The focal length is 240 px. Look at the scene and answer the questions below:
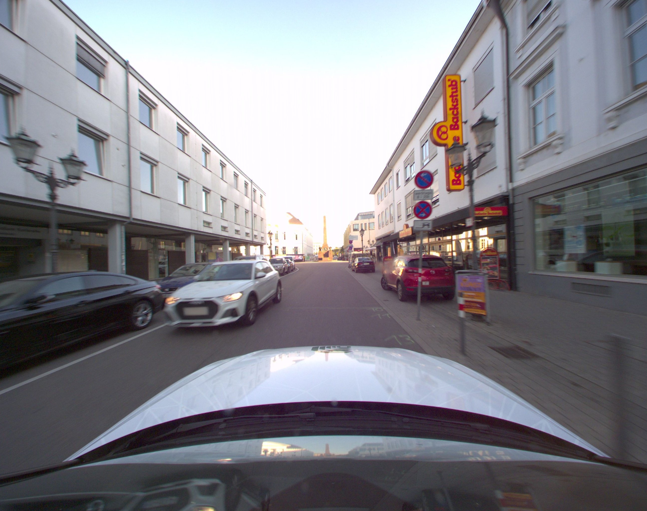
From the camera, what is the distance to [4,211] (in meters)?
9.01

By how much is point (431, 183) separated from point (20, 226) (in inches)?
730

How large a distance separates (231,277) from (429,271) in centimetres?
577

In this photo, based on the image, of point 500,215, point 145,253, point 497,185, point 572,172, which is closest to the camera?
point 572,172

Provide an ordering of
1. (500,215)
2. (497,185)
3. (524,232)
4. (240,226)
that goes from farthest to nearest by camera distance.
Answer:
1. (240,226)
2. (497,185)
3. (500,215)
4. (524,232)

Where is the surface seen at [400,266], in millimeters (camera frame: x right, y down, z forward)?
(2545, 422, 8468)

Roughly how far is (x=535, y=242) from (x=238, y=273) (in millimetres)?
10011

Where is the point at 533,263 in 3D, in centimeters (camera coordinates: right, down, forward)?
(711, 32, 837)

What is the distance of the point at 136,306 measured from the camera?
5.35m

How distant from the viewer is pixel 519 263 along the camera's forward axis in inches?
351

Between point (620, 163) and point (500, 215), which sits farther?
point (500, 215)

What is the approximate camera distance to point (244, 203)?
28913 mm

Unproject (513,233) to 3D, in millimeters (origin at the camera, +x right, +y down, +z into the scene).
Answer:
(6905, -758, 9023)

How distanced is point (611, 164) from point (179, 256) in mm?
25201

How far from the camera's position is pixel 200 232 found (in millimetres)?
19341

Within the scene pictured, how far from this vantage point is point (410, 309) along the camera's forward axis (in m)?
6.81

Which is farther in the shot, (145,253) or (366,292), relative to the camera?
(145,253)

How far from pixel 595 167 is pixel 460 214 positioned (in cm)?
402

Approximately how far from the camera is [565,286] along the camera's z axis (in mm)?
7149

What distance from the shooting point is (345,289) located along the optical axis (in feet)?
35.8

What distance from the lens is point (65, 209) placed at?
958 centimetres

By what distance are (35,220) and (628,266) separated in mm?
23726
